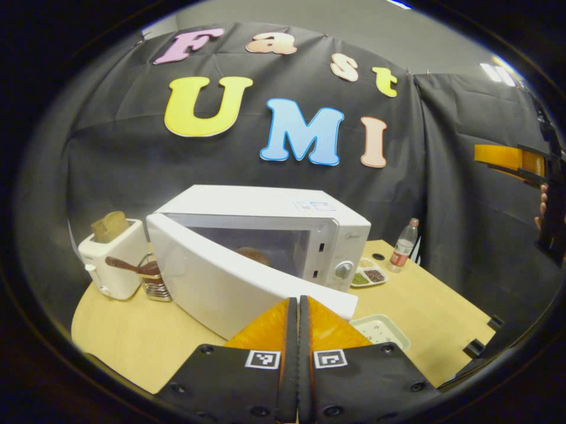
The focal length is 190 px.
Question: How far off is the glossy white microwave oven door at [227, 282] from the point at [217, 310]? No need to be exact.
Answer: 0.09 metres

Question: what's the real distance the point at [200, 170] to the point at [424, 174]
No need to be exact.
Answer: 1.14 metres

Question: Checking: how far is the glossy white microwave oven door at [227, 282] from my camera right now? No need to be exact.
Answer: 0.18 metres

Question: How far away from the viewer does the point at [177, 111] sit? No need to be exact.
Answer: 0.54 metres

